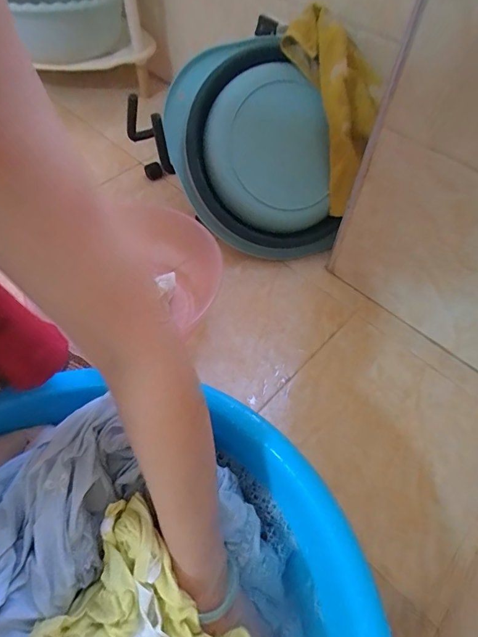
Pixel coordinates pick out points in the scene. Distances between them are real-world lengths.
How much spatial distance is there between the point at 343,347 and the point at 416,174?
28.1cm

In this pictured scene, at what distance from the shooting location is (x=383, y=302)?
0.670 metres

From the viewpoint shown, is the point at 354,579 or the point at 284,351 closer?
the point at 354,579

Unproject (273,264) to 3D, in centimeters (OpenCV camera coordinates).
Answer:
(6.6, -10.2, 73.0)

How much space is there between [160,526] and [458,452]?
0.445m

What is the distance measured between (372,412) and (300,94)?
0.513 m

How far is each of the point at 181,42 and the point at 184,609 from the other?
41.43 inches

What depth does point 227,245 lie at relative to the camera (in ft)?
2.329

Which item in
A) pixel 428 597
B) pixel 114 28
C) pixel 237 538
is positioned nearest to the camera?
pixel 237 538

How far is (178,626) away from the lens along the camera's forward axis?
0.308 m

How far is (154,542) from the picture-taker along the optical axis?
0.313 metres

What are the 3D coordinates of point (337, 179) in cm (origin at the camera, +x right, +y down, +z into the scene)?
(17.0, -24.0, 66.3)

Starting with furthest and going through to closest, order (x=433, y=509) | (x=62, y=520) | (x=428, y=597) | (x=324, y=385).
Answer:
(x=324, y=385) > (x=433, y=509) > (x=428, y=597) > (x=62, y=520)

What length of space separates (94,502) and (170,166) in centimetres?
52.8

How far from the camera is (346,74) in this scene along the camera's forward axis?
567mm

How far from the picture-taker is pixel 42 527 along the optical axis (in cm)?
29.6

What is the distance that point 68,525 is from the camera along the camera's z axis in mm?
300

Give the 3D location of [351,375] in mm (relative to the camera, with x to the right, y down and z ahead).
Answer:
(177, 90, 606)

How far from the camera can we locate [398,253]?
0.581 metres

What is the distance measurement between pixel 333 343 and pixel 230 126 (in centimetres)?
40.5

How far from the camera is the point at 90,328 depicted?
0.244 metres

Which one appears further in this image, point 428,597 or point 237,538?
point 428,597

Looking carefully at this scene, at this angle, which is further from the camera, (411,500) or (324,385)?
(324,385)
